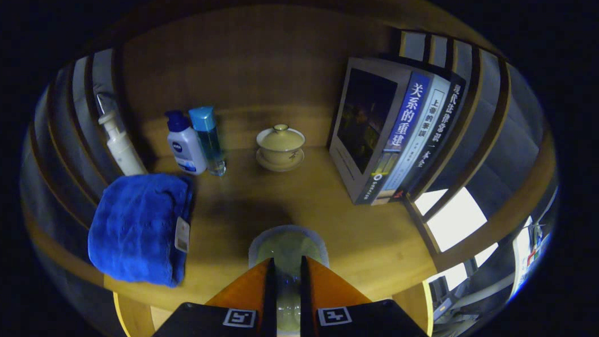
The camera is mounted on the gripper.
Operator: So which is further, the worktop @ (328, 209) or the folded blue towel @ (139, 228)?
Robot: The worktop
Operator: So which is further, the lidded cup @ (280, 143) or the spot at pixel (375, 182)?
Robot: The lidded cup @ (280, 143)
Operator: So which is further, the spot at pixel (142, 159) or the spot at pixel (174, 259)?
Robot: The spot at pixel (142, 159)
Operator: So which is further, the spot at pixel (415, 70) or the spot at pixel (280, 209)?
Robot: The spot at pixel (280, 209)
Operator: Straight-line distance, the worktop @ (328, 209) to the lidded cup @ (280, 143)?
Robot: 14.9 cm
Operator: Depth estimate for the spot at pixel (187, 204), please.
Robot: 23.8 cm
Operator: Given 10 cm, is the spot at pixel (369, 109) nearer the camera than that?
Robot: No
